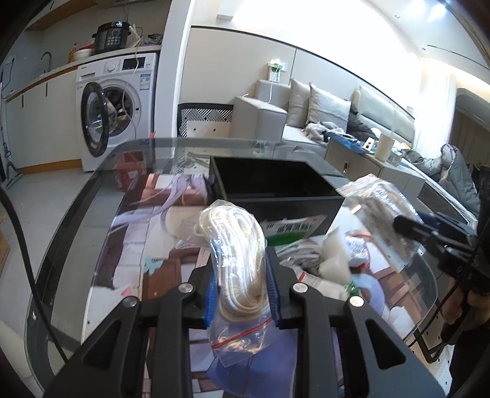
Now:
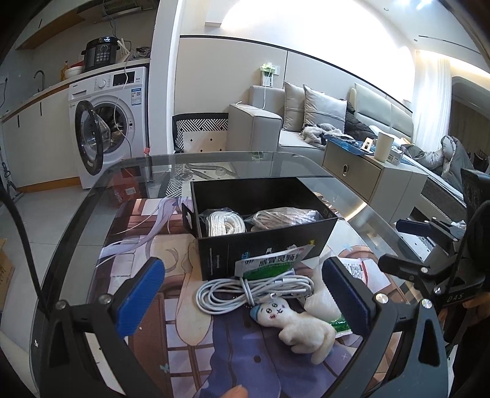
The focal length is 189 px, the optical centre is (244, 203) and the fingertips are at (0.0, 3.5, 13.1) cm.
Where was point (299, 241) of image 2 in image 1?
[311, 213]
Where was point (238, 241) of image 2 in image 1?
[258, 208]
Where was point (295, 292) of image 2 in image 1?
[309, 259]
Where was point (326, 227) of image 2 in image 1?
[334, 206]
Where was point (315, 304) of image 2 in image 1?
[330, 267]
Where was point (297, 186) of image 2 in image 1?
[307, 170]
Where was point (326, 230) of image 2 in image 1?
[333, 209]
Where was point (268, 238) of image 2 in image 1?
[284, 208]
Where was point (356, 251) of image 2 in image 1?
[357, 234]
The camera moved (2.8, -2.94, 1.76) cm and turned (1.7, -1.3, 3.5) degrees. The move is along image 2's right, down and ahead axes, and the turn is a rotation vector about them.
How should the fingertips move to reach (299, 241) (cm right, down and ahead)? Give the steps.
Same point in image 1: (311, 213)
Lens distortion: too large to triangulate
Depth ≈ 22.3 cm
Right of the camera ≈ 6.8 cm
Down from the camera ≈ 4.7 cm
Offset = (right, down, depth) - fingertips = (6.8, 4.7, 22.3) - (0.0, 3.5, 13.1) = (6.8, 1.2, 9.2) cm
Between the fingers? no
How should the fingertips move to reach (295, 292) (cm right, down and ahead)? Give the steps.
Same point in image 1: (309, 259)
Lens distortion: too large to triangulate
Depth ≈ 16.7 cm
Right of the camera ≈ 5.1 cm
Down from the camera ≈ 8.8 cm
Offset = (right, down, depth) - fingertips = (5.1, 8.8, 16.7) - (0.0, 3.5, 13.1) = (5.1, 5.3, 3.6) cm
Between the fingers? no
